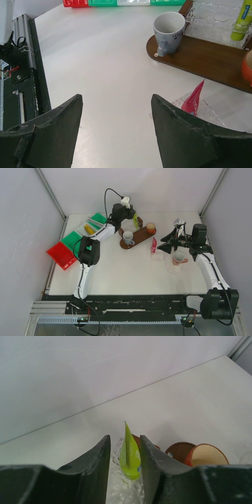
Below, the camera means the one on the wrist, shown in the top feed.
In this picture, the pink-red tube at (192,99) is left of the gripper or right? Right
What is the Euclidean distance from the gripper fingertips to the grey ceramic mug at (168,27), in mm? About 300 mm
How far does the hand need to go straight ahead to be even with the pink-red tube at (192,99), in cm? About 4.7 cm
